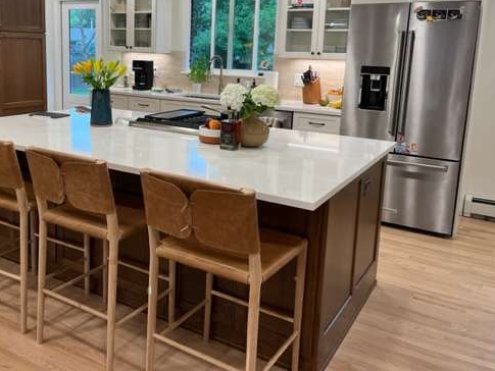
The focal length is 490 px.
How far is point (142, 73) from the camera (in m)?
6.01
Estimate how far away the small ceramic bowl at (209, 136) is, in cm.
270.1
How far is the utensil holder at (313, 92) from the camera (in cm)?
482.4
